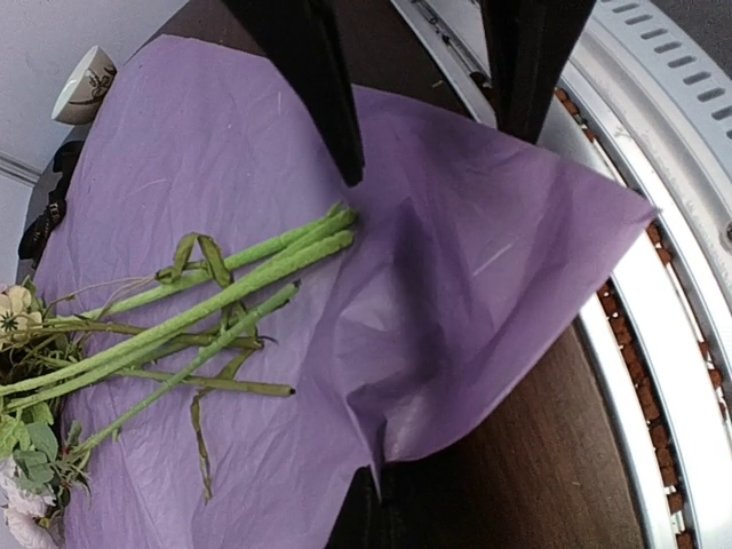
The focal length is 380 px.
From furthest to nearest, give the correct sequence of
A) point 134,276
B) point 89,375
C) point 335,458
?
1. point 134,276
2. point 89,375
3. point 335,458

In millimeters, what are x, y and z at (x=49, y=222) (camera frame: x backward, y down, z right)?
(-383, -86, -437)

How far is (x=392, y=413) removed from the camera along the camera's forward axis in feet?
0.317

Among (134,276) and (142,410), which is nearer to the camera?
(142,410)

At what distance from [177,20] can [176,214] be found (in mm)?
355

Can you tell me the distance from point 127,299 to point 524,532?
28.8cm

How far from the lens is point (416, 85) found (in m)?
0.182

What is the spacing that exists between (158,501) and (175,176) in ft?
0.751

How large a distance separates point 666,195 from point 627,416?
0.087 metres

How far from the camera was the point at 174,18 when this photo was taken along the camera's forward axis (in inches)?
15.34

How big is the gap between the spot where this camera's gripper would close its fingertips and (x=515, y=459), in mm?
61

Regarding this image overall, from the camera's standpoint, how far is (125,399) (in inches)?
8.85

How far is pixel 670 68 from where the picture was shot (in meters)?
0.123

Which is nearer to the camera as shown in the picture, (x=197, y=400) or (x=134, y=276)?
(x=197, y=400)

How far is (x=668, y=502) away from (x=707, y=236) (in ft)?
0.333

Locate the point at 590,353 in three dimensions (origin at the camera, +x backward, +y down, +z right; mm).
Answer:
(-123, 24, 78)

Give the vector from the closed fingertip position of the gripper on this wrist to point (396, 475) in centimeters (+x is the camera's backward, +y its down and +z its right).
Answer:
(0.9, -0.8, 0.4)

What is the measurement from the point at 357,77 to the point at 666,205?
17.4 centimetres

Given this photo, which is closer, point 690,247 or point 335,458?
point 690,247

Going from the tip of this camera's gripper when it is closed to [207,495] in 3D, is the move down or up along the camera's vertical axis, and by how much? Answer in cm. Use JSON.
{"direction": "down", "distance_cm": 6.2}

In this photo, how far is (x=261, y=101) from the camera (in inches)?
9.12

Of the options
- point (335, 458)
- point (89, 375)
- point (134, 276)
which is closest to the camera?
point (335, 458)

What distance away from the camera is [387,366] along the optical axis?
10.2 centimetres

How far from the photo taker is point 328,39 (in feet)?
0.257

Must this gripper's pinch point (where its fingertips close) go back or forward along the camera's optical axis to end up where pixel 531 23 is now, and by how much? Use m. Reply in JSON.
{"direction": "back", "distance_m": 0.020}

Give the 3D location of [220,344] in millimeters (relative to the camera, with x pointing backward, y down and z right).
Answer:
(-184, 30, -79)

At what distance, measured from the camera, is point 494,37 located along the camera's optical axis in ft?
0.288
